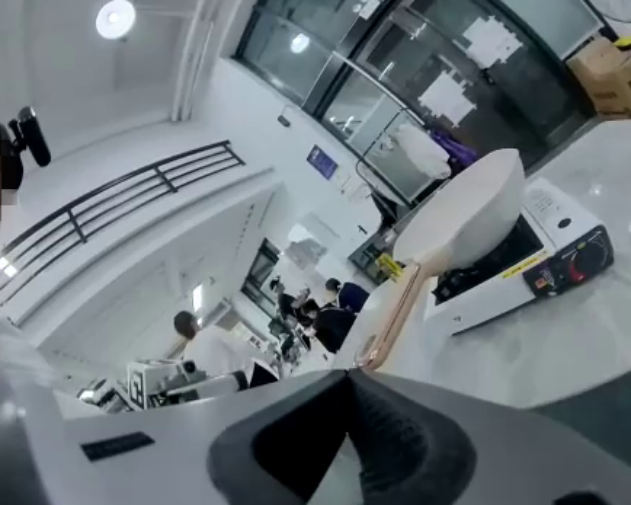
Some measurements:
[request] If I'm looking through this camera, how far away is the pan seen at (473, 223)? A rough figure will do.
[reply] 25 cm.
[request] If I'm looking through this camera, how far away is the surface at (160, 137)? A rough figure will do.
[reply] 311 cm.
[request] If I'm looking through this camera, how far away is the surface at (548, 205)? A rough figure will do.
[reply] 25 cm.
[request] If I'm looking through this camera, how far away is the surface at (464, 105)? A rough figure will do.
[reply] 191 cm.
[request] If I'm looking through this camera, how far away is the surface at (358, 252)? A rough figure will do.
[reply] 325 cm.
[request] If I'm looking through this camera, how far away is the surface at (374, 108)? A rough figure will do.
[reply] 254 cm.
